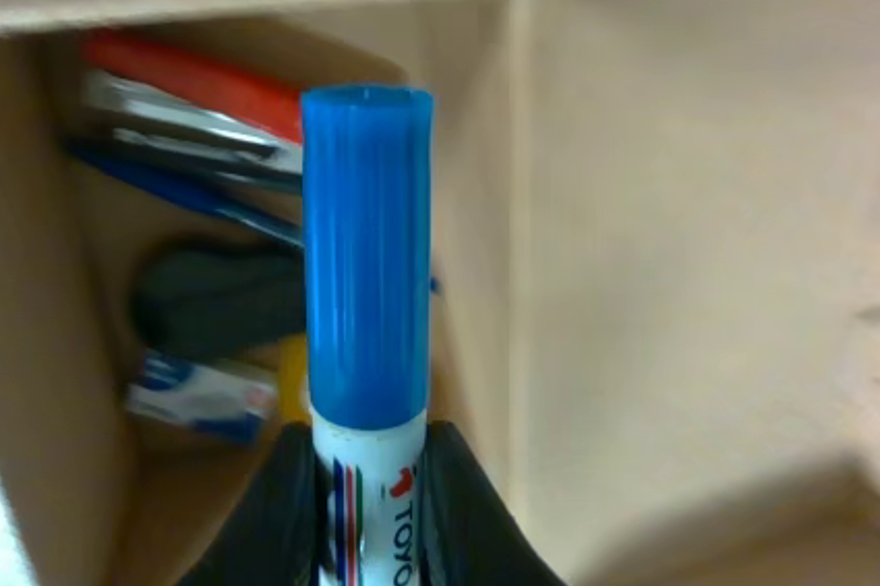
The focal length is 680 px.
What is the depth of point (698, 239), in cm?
17.1
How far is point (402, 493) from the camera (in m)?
0.082
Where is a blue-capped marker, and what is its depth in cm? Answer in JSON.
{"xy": [365, 121], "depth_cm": 7.0}
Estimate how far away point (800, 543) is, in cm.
21.7
